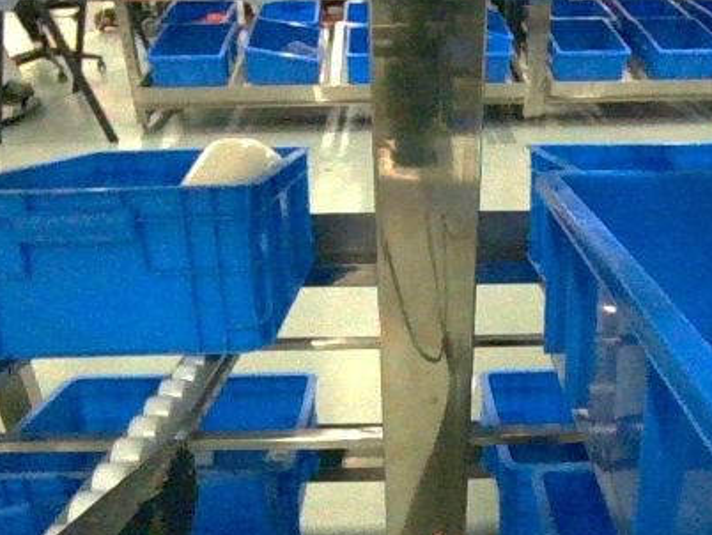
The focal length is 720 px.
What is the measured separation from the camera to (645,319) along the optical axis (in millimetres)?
298

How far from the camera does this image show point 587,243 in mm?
416

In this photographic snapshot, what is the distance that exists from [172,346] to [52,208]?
16.2cm

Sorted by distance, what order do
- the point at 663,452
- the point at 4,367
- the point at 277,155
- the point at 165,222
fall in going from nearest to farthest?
the point at 663,452, the point at 165,222, the point at 4,367, the point at 277,155

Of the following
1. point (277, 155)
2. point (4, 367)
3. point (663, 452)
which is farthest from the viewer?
point (277, 155)

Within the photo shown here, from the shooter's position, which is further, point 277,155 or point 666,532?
point 277,155

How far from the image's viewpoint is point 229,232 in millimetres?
668

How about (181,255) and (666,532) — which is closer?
(666,532)

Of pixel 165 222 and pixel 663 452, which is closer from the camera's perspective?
pixel 663 452

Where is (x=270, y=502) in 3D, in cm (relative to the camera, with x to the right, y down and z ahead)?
(-10.6, 29.3, 89.5)

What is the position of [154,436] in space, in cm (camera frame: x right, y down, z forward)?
(-15.3, 13.1, 56.5)

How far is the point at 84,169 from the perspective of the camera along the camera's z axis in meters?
1.024

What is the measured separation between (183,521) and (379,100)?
175 millimetres

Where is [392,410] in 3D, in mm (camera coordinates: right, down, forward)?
(16, 61, 305)

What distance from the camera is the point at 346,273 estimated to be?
1.020m

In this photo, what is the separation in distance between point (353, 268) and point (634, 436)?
0.695 m

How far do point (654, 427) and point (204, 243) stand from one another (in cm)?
46.0

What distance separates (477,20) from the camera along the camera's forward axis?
23.4 centimetres

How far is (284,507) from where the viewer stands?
930 mm

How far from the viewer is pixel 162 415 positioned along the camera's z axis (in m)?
0.597

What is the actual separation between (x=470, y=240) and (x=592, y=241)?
177mm

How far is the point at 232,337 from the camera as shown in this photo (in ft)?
2.277

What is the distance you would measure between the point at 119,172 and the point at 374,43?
2.840 ft
